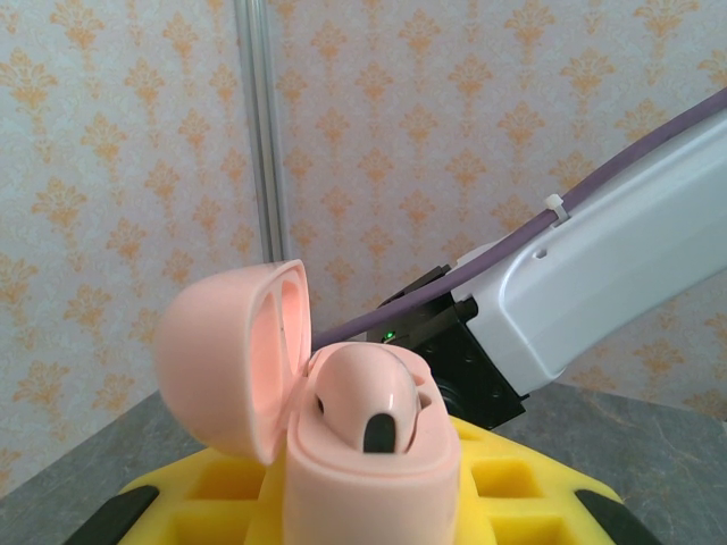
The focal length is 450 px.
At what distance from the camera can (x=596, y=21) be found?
20.50 inches

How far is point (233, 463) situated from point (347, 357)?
25mm

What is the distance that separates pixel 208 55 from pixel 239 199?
0.719 feet

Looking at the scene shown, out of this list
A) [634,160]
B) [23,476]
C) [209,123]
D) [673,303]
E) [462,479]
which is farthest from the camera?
[209,123]

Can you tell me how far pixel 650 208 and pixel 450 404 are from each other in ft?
0.361

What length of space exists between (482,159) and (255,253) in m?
0.420

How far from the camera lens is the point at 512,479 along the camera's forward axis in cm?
6.8

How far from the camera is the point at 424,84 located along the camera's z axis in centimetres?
62.7

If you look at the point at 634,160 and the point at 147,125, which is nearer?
the point at 634,160

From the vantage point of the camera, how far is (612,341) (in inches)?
25.04

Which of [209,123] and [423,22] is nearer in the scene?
[423,22]

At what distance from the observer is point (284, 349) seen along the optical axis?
0.071 metres

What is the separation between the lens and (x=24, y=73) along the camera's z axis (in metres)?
0.438

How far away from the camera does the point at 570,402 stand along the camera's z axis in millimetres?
586

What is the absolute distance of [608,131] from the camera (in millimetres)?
553

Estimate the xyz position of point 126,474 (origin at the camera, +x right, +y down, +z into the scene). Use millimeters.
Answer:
(-257, 223, 491)

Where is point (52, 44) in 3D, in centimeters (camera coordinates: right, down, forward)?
(-31.5, -23.7, 45.8)

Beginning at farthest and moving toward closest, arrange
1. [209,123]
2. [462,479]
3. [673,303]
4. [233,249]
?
[233,249]
[209,123]
[673,303]
[462,479]

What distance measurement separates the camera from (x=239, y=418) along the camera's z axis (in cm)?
5.2

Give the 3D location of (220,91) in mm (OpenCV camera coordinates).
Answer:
(-208, -277, 675)

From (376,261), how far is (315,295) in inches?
5.97

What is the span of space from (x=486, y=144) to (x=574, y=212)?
0.466 metres

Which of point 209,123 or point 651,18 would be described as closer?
point 651,18
